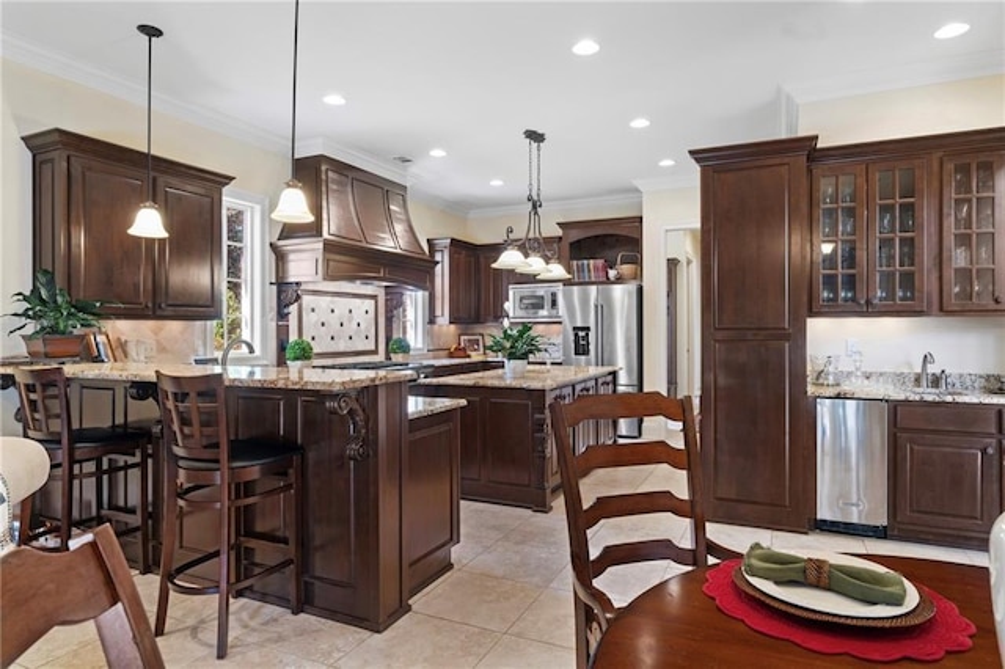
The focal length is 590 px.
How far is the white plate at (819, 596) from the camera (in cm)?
101.7
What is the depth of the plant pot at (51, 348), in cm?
331.1
